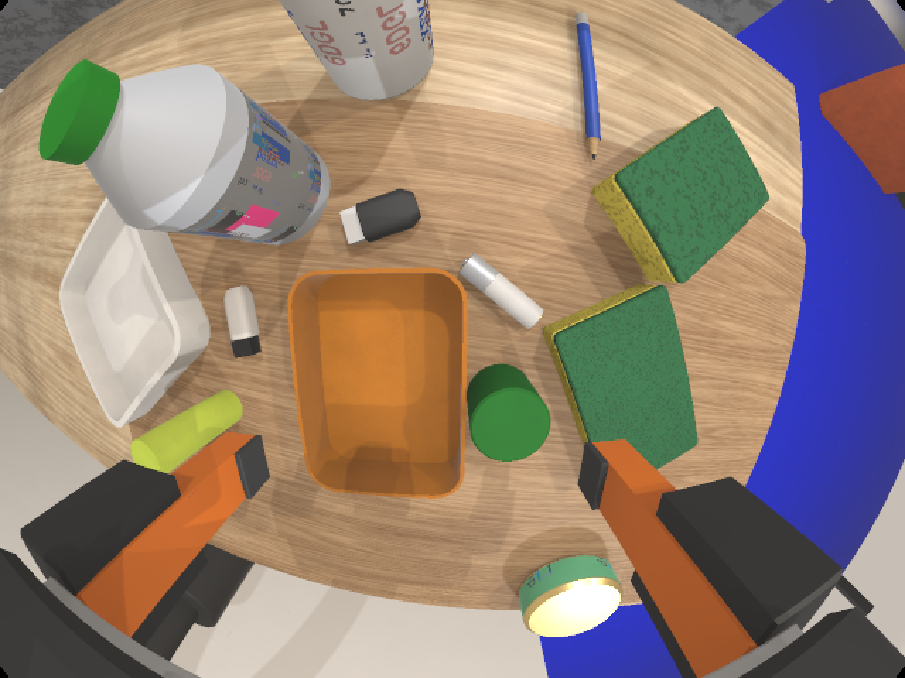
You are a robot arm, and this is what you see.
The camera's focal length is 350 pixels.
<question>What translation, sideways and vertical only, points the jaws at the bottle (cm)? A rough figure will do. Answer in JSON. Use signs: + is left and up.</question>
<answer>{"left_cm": 7, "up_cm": 10}</answer>
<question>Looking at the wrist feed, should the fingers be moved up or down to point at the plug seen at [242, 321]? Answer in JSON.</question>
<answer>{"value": "up"}</answer>
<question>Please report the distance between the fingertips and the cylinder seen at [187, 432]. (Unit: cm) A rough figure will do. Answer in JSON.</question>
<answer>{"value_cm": 15}</answer>
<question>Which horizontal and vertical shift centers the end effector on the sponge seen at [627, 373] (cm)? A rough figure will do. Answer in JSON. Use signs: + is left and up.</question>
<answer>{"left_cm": -11, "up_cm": 1}</answer>
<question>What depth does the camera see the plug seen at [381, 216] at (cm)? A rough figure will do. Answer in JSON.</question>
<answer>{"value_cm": 17}</answer>
